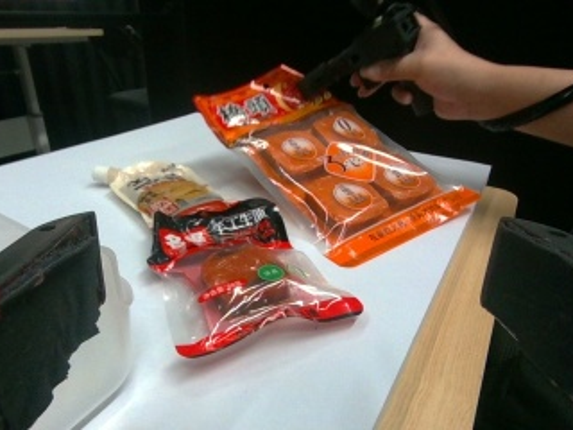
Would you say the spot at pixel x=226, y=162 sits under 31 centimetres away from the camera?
no

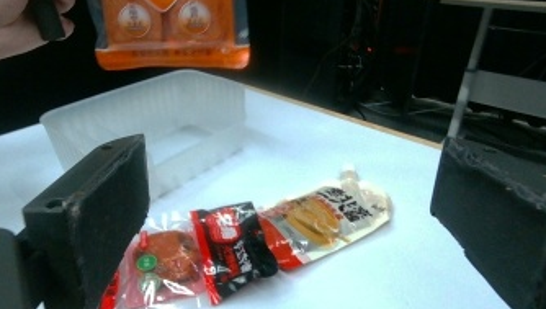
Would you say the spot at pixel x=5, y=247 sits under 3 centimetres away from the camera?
no

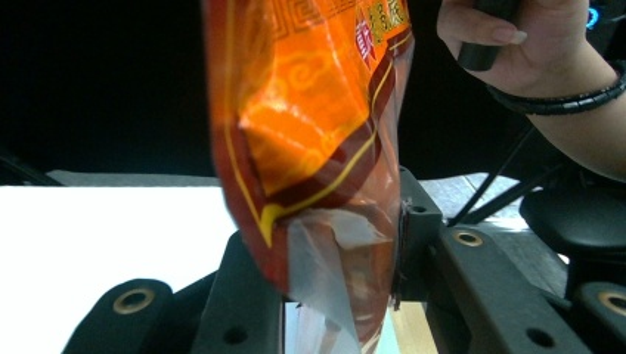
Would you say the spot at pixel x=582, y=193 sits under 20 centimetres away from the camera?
no

